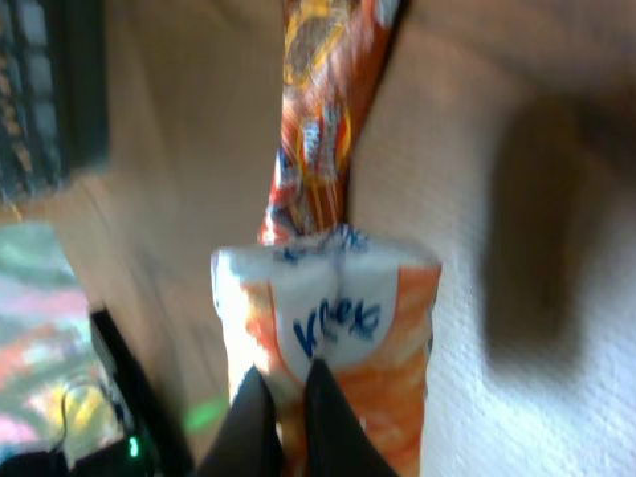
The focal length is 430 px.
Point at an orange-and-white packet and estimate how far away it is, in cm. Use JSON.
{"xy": [327, 296], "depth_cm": 9.0}
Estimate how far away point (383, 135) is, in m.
0.15
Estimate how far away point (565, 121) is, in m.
0.10
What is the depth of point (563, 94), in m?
0.10
